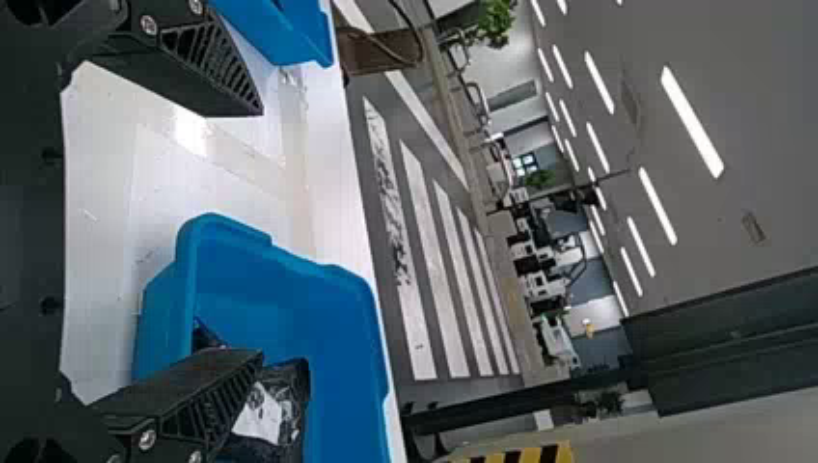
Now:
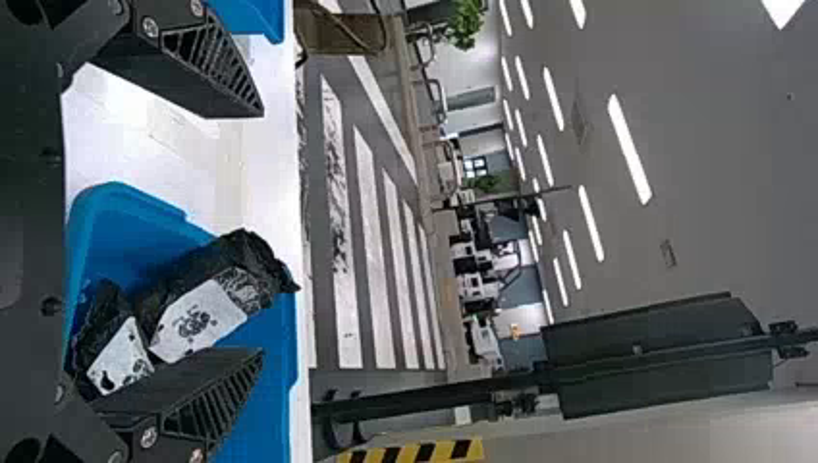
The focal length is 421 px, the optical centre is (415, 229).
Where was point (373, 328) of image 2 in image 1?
[442, 338]
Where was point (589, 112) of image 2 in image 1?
[640, 90]
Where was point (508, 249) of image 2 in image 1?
[570, 244]
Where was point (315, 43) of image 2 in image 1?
[354, 64]
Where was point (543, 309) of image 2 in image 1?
[615, 302]
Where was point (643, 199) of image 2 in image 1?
[714, 172]
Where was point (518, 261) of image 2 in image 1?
[581, 254]
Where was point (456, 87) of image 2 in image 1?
[495, 87]
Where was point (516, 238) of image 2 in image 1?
[576, 231]
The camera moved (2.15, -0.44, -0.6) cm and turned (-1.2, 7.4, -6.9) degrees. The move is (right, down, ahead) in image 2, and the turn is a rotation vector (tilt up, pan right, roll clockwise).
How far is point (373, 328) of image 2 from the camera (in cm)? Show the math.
Match in image 1: (442, 338)
Lens distortion: small
Without the rotation = (442, 338) rotated by (1.2, -7.4, 6.9) degrees = (375, 328)
Shift in x = 375 - 373 = 2 px, too small to triangulate
Estimated depth ≈ 332.5 cm
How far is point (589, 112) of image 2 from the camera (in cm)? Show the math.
Match in image 1: (640, 90)
Lens distortion: small
Without the rotation = (640, 90) rotated by (1.2, -7.4, 6.9) degrees = (590, 112)
Shift in x = 590 - 589 = 1 px, too small to triangulate
Estimated depth ≈ 556.5 cm
